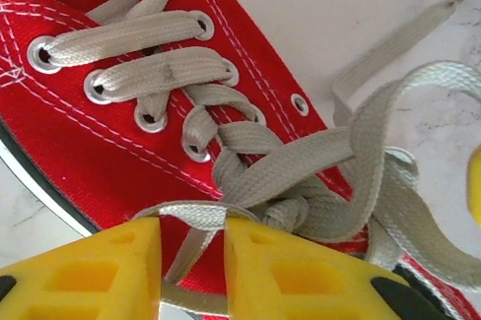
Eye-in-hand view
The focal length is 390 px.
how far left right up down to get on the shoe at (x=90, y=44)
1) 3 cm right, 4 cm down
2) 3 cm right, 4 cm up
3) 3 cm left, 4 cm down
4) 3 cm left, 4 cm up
4
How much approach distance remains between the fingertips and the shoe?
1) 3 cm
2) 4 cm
1
